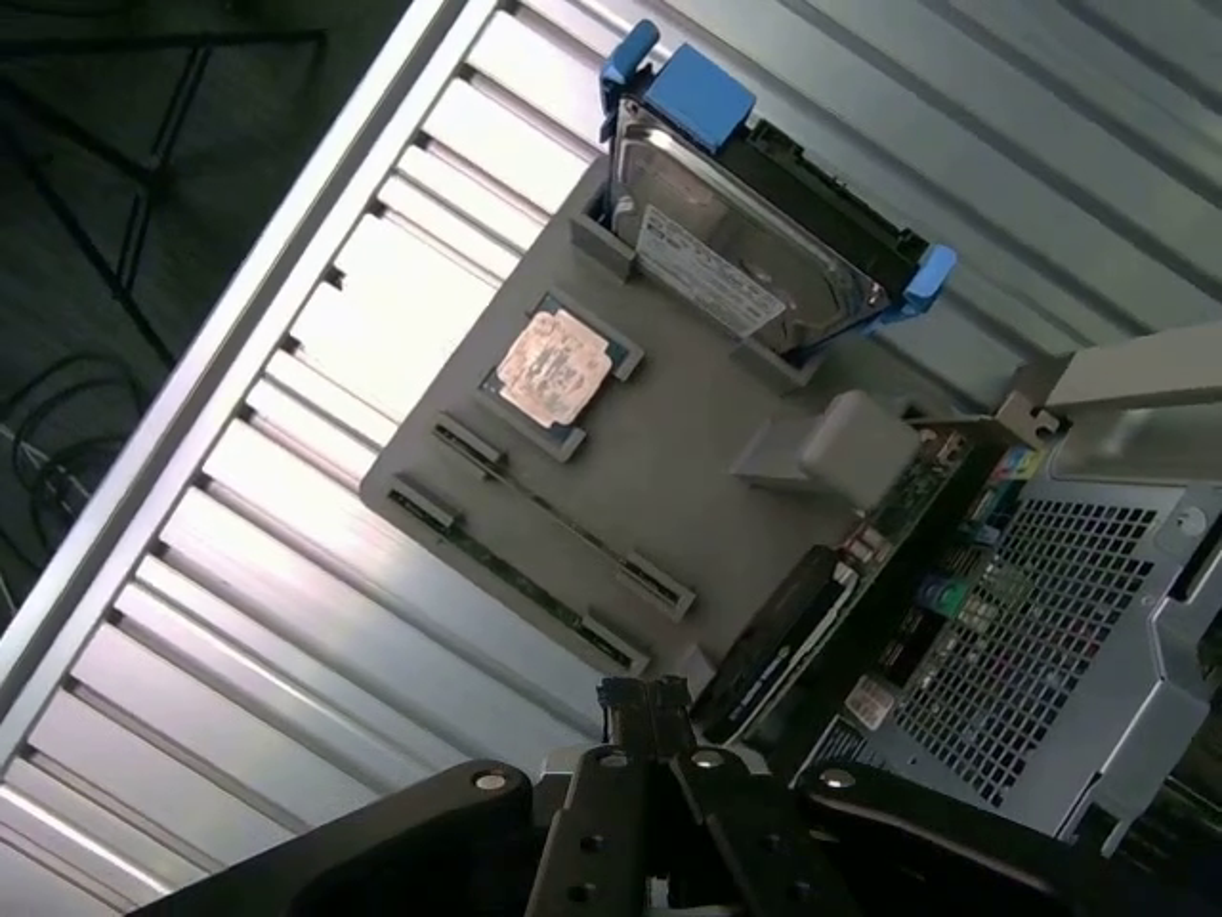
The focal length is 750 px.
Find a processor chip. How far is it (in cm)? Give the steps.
Pixel: (558, 363)
Endpoints: (523, 413), (584, 326)
Apparent size = √((584 - 523)² + (413 - 326)²) = 106 px
True size ≈ 5.0 cm
Depth = focal length × true size / apparent size = 750 × 5.0 / 106 = 35.4 cm
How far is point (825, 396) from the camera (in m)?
0.368
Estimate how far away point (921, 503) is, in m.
0.294
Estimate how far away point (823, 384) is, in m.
0.368
